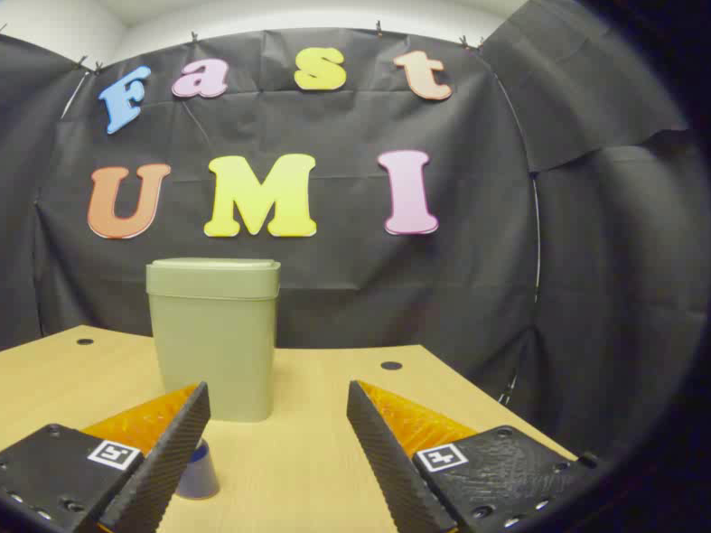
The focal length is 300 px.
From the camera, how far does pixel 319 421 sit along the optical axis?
1.416 ft

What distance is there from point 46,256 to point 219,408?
98.3 cm

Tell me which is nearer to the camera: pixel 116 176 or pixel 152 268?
pixel 152 268

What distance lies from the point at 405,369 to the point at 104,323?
0.991 meters

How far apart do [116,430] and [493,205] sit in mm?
1011

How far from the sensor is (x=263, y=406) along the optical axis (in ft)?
1.344

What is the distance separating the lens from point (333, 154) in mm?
859

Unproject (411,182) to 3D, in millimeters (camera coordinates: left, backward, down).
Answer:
(-182, -848, -285)

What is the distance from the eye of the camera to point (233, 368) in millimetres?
380

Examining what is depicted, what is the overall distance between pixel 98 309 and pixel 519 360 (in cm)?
154.4

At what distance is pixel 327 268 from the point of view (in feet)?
2.800

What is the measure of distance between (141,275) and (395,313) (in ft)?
2.701

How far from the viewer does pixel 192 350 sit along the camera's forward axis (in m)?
0.359

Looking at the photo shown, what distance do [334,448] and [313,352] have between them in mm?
426

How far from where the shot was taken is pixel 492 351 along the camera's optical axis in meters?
0.891

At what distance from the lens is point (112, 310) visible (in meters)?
0.710

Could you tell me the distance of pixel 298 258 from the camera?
84.9 cm

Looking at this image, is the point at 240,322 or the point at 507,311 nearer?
the point at 240,322

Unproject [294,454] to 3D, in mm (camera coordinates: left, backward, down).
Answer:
(68, -331, 313)

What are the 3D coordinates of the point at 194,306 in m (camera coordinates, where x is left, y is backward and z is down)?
(0.219, -0.350, 0.065)

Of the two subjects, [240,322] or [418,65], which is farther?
[418,65]
